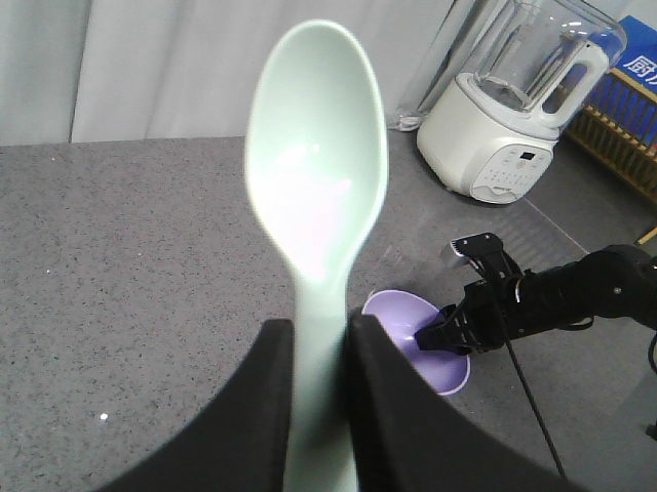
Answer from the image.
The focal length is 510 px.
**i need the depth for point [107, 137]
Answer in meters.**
0.685 meters

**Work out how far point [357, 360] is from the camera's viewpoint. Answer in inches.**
3.9 inches

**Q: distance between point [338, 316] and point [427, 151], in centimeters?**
90.1 centimeters

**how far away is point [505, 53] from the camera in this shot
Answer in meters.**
0.925 meters

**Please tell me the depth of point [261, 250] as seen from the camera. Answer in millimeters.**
655 millimeters

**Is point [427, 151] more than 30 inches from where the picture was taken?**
Yes

